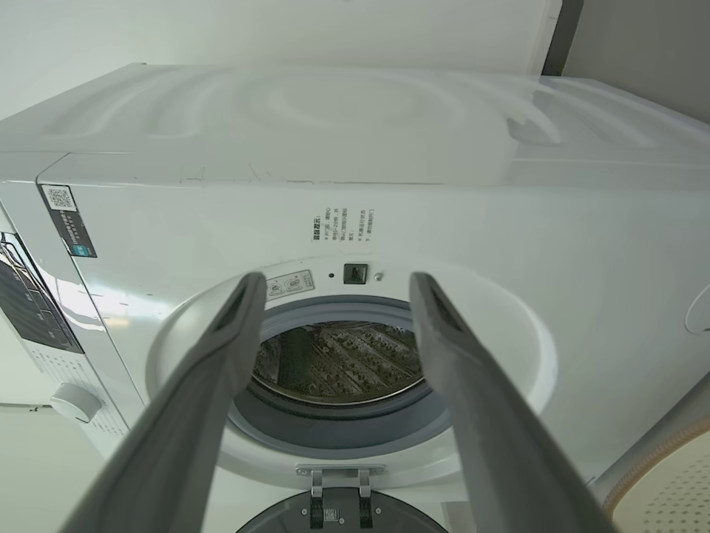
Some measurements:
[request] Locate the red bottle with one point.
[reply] red bottle not found
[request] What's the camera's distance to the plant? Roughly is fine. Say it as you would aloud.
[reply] plant not visible
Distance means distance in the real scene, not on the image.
[request] Pixel (328, 442) is how far from pixel (548, 292)? Roughly is fine. Say it as you would aloud.
[reply] sixteen inches
